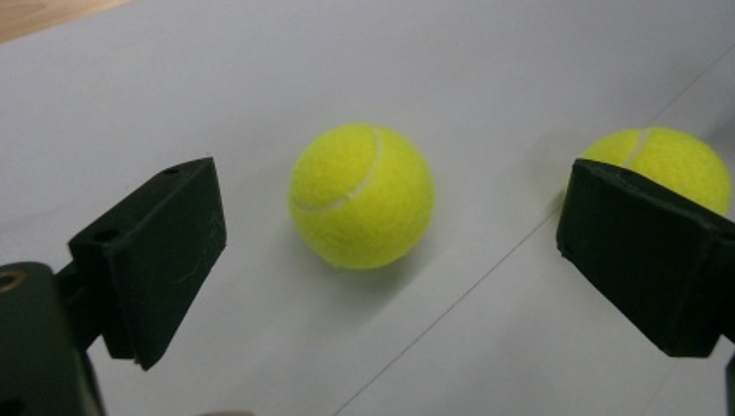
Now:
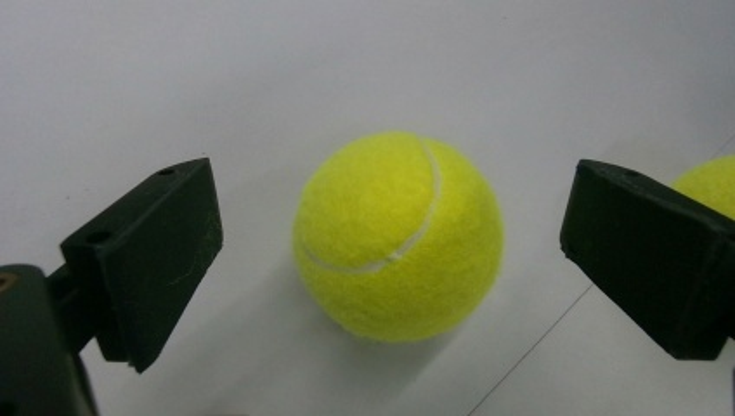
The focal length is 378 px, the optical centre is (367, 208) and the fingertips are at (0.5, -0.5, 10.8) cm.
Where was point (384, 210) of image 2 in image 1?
[343, 167]
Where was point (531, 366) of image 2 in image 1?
[473, 299]
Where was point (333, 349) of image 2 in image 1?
[322, 285]
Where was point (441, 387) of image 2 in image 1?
[403, 312]
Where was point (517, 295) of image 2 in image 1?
[463, 248]
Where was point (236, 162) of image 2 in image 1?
[243, 159]
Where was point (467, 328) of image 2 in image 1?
[423, 272]
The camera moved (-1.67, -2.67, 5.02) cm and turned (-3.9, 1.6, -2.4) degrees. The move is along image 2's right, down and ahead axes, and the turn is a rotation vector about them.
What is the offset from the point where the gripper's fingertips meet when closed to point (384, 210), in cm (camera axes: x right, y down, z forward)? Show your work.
Match in image 1: (343, 167)
Lens distortion: small
Corrected for the turn = (343, 167) rotated by (3.9, -1.6, 2.4) degrees = (334, 139)
Shift in y = 139 - 210 = -71 px
Pixels from centre = 139 - 208 = -69 px
Depth = (focal length × move down - pixels from centre × move ahead) / shift = (378 × (-2.67) - (-69) × 5.02) / (-71) = (-1009.26 - (-346.38)) / (-71) = -662.88 / (-71) = 9.3 cm
Right of the camera = (x - centre x) × depth / focal length = (384 - 367) × 9.3 / 378 = 0.4 cm
Down from the camera = (y - centre y) × depth / focal length = (210 - 208) × 9.3 / 378 = 0.0 cm
Offset = (right, down, depth) - fingertips = (0.4, 0.0, 9.3) - (0.5, -0.5, 10.8) = (-0.1, 0.5, -1.5) cm
Would the fingertips close on that exact spot? yes
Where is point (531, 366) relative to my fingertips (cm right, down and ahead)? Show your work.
Match in image 1: (473, 299)
Lens distortion: small
Corrected for the turn = (473, 299) rotated by (3.9, -1.6, 2.4) degrees = (457, 276)
Shift in y = 276 - 366 = -90 px
Pixels from centre = 276 - 208 = 68 px
Depth = (focal length × move down - pixels from centre × move ahead) / shift = (378 × (-2.67) - 68 × 5.02) / (-90) = (-1009.26 - 341.36) / (-90) = -1350.62 / (-90) = 15.0 cm
Right of the camera ≈ 6.6 cm
Down from the camera ≈ 6.4 cm
Offset = (right, down, depth) - fingertips = (6.6, 6.4, 15.0) - (0.5, -0.5, 10.8) = (6.1, 6.9, 4.2) cm
Would the fingertips close on that exact spot? no
